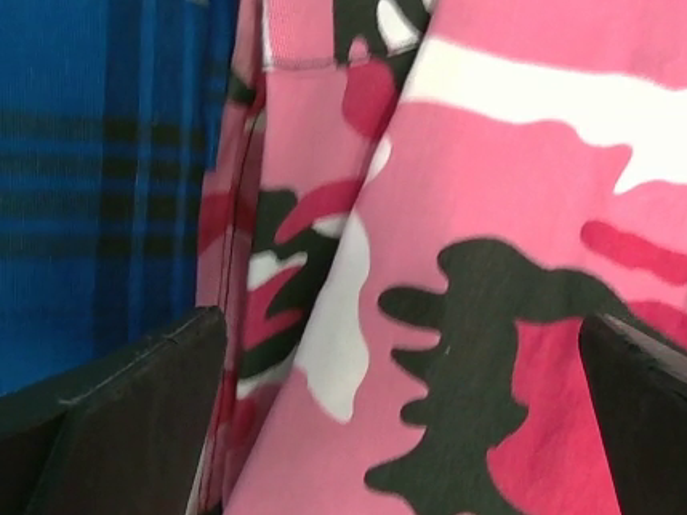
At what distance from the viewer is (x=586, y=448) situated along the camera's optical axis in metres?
0.222

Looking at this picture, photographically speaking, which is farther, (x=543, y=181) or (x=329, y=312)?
(x=543, y=181)

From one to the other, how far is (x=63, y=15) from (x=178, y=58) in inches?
1.03

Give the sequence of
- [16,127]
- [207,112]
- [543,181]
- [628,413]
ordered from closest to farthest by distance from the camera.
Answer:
1. [628,413]
2. [16,127]
3. [207,112]
4. [543,181]

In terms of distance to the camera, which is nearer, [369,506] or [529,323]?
[369,506]

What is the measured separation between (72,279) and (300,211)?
62 millimetres

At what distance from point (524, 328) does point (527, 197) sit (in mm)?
47

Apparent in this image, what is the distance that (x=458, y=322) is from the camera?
20.8cm

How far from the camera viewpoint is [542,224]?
21.7 centimetres

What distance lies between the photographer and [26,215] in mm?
147

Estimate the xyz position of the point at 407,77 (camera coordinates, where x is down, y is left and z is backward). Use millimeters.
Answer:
(-57, -20, -194)

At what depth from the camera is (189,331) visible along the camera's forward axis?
13.1cm

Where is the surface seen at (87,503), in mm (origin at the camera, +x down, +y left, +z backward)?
(34, 36, -91)

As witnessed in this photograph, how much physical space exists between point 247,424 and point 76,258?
6.7cm

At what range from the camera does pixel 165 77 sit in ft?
0.514

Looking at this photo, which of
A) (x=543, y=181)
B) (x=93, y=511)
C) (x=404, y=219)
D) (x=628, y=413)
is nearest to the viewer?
(x=93, y=511)

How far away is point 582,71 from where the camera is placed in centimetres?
21.8

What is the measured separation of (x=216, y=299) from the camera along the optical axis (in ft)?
0.614

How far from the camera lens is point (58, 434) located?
3.31 inches

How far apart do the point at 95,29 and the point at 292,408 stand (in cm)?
11.0

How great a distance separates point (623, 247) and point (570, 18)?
86 mm

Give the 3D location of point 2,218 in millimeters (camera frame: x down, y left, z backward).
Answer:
(-9, 75, -146)
